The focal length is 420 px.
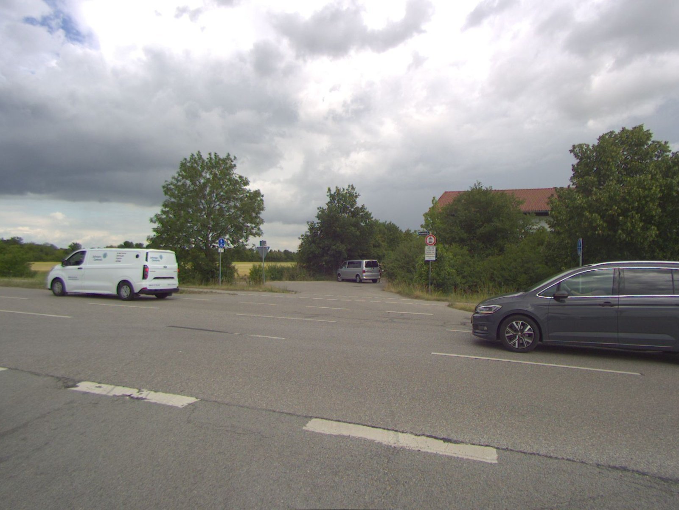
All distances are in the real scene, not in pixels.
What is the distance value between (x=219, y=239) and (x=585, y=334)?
862 inches

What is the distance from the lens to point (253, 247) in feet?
102

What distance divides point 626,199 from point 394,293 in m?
11.4

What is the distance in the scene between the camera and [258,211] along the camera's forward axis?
1152 inches

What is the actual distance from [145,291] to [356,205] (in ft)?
94.2

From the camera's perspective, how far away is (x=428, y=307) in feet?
49.4

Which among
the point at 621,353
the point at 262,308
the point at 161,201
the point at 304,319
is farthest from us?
the point at 161,201

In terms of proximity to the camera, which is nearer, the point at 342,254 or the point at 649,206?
the point at 649,206

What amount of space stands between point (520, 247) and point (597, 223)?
6269 millimetres

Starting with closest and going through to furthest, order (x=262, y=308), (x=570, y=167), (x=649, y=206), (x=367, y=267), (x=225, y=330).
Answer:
1. (x=225, y=330)
2. (x=262, y=308)
3. (x=649, y=206)
4. (x=570, y=167)
5. (x=367, y=267)

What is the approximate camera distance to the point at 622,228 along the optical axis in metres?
18.3

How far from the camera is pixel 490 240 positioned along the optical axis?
2785cm

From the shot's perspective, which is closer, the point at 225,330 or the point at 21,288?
the point at 225,330

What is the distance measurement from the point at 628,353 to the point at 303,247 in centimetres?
3613

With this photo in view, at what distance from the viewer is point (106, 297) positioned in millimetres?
15529

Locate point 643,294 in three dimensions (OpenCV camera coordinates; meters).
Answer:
(5.06, 0.63, 6.93)

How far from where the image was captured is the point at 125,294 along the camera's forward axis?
1703 centimetres

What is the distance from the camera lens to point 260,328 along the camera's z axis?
9.22 meters

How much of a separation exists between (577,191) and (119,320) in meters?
19.8

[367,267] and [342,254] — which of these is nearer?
[367,267]

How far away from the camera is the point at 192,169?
86.2 ft

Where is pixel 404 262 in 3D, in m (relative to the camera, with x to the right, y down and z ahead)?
(4.51, 0.50, 28.87)

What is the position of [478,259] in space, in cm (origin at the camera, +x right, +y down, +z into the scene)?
(849, 26, 2540)
